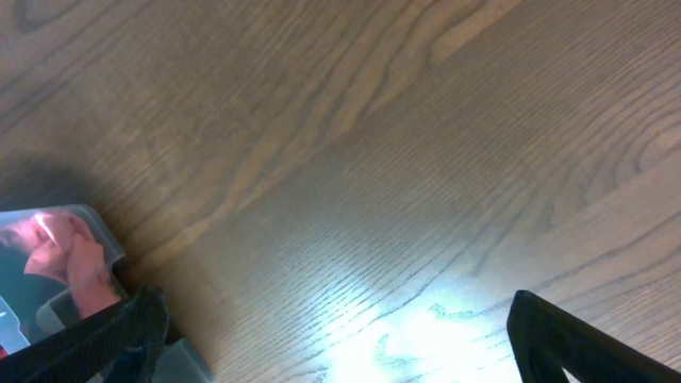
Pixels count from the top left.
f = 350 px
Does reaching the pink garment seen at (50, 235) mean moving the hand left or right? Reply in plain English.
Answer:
Left!
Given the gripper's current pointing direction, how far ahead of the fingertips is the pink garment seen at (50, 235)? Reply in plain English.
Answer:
Around 17.0 cm to go.
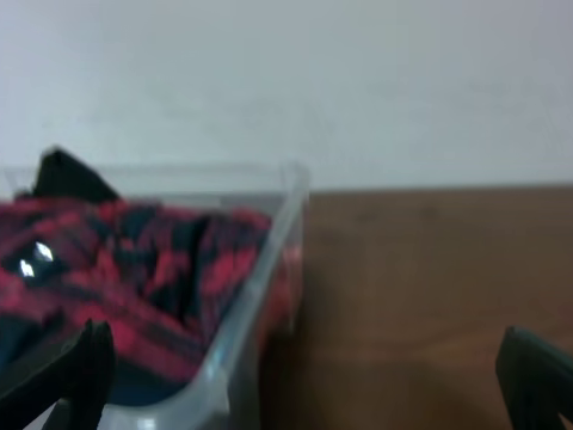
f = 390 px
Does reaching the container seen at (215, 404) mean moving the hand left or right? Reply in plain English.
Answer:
Left!
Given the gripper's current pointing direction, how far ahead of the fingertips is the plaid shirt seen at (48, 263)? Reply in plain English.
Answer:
Around 14.0 cm to go.
